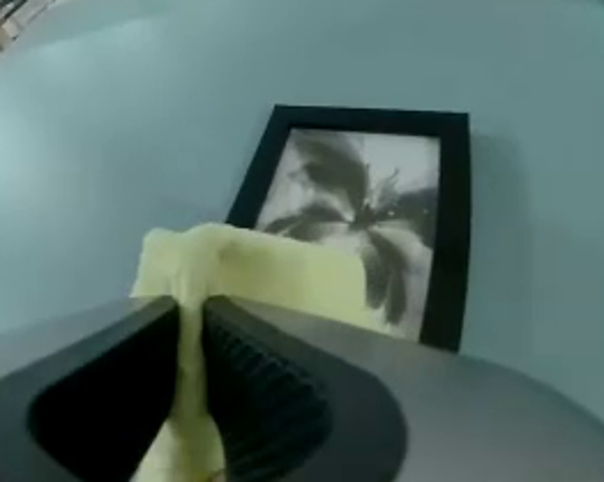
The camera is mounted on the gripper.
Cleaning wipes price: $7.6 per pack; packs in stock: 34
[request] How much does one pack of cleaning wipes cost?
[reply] $7.6 per pack
[request] Which is the more distant of pixel (x=250, y=437) and pixel (x=167, y=141)? Reply in plain English.
[reply] It would be pixel (x=167, y=141).
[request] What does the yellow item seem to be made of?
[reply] Soft fabric
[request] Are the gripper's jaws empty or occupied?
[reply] Occupied
[request] how far away is pixel (x=167, y=141) from the cloth at (x=231, y=280)
Give it in mm. Reply in plain English.
[reply] approx 150 mm
[request] Between pixel (x=319, y=38) and the cloth at (x=231, y=280), what's closest to the camera? Reply in plain English.
[reply] Looks like the cloth at (x=231, y=280).
[request] Compute the depth of pixel (x=139, y=199) in camera coordinates. Give it in mm. Reply in plain English.
[reply] About 205 mm from the camera.
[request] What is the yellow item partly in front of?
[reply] The yellow item is partly in front of a framed flower picture.
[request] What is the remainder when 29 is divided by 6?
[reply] The remainder is 5
